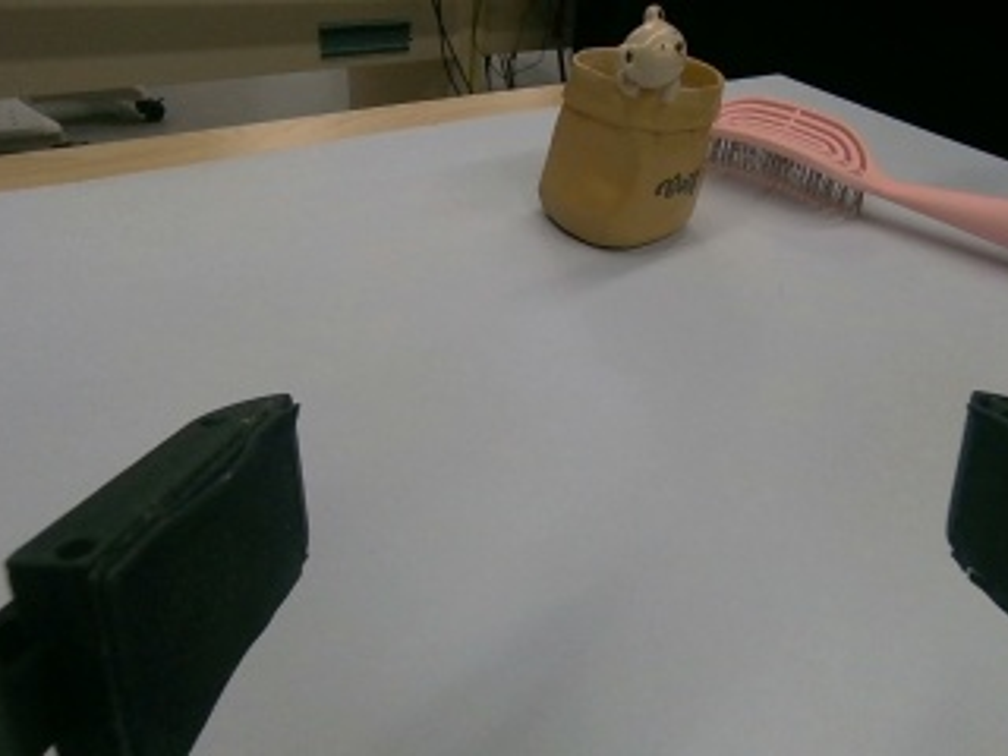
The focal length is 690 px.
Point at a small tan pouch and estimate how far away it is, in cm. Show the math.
Location: (622, 181)
Endpoints: (605, 247), (642, 91)
Apparent span = √((642 - 605)² + (247 - 91)²) = 160 px
Real span ≈ 7.2 cm
Depth = focal length · real span / apparent span = 690 · 7.2 / 160 = 31.1 cm
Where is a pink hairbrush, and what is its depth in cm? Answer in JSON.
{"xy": [789, 146], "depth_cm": 39.9}
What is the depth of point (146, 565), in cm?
6.0
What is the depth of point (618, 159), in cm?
31.2
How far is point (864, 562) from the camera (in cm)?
20.6
